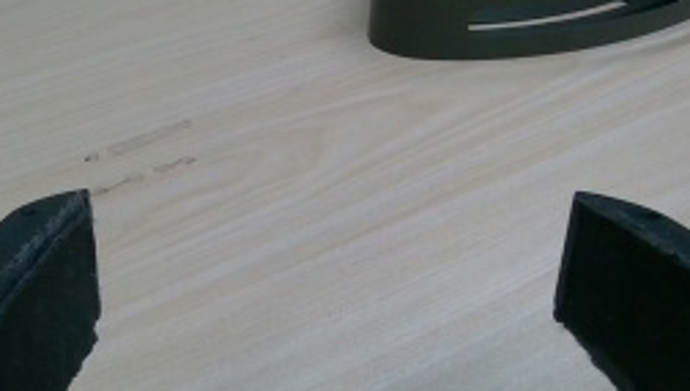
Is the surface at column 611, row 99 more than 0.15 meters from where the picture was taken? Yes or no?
Yes
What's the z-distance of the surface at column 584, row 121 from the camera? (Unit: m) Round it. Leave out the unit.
0.27
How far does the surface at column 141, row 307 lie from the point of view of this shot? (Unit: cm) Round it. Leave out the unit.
20
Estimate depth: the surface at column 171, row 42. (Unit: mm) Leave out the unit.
329
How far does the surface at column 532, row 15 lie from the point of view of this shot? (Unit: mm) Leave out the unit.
302
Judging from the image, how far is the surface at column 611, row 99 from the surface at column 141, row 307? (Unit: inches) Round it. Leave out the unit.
9
